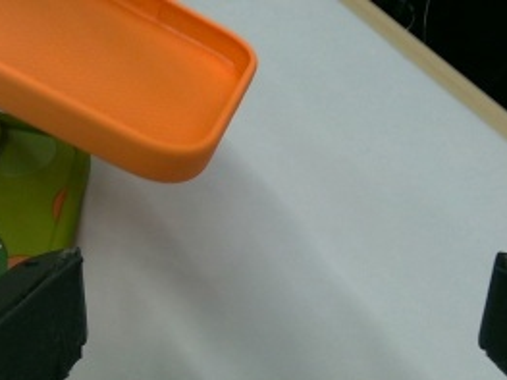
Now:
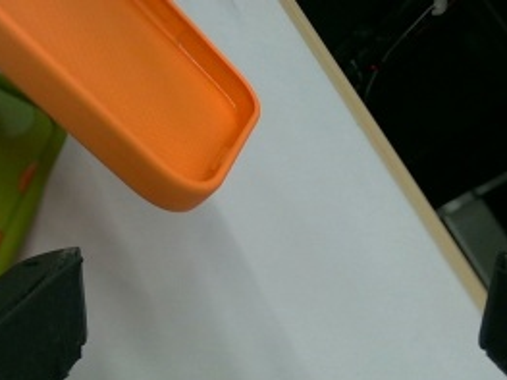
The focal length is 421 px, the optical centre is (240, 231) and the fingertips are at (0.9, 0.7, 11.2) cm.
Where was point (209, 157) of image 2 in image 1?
[204, 120]
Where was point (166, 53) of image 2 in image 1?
[148, 35]
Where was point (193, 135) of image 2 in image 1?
[184, 104]
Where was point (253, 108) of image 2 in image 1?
[249, 59]
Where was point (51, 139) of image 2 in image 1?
[75, 162]
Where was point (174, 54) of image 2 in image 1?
[158, 34]
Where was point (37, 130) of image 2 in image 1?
[61, 157]
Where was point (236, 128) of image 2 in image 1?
[234, 84]
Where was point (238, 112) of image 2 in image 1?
[236, 69]
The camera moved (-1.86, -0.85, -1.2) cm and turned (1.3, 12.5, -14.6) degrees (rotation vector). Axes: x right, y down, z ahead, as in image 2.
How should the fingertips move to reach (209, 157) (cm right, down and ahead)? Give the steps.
Same point in image 1: (204, 120)
Lens distortion: small
Without the rotation = (204, 120) rotated by (-1.3, -12.5, 14.6) degrees = (139, 109)
Shift in x = 139 − 209 = -70 px
Pixels from centre = 139 − 240 = -101 px
Depth = (focal length × move right − pixels from centre × move ahead) ÷ shift = (421 × (-1.86) − (-101) × (-1.2)) ÷ (-70) = (-783.06 − 121.2) ÷ (-70) = -904.26 ÷ (-70) = 12.9 cm
Right of the camera = (x − centre x) × depth ÷ focal length = (209 − 240) × 12.9 ÷ 421 = -0.9 cm
Down from the camera = (y − centre y) × depth ÷ focal length = (157 − 231) × 12.9 ÷ 421 = -2.3 cm
From the fingertips = (right, down, depth) − fingertips = (-0.9, -2.3, 12.9) − (0.9, 0.7, 11.2) = (-1.8, -3.0, 1.7) cm
Is that point where the fingertips would close? no
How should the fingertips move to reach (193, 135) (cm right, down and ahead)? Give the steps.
Same point in image 1: (184, 104)
Lens distortion: small
Without the rotation = (184, 104) rotated by (-1.3, -12.5, 14.6) degrees = (123, 86)
Shift in x = 123 − 193 = -70 px
Pixels from centre = 123 − 240 = -117 px
Depth = (focal length × move right − pixels from centre × move ahead) ÷ shift = (421 × (-1.86) − (-117) × (-1.2)) ÷ (-70) = (-783.06 − 140.4) ÷ (-70) = -923.46 ÷ (-70) = 13.2 cm
Right of the camera = (x − centre x) × depth ÷ focal length = (193 − 240) × 13.2 ÷ 421 = -1.5 cm
Down from the camera = (y − centre y) × depth ÷ focal length = (135 − 231) × 13.2 ÷ 421 = -3.0 cm
From the fingertips = (right, down, depth) − fingertips = (-1.5, -3.0, 13.2) − (0.9, 0.7, 11.2) = (-2.4, -3.7, 2.0) cm
Is that point where the fingertips would close? no
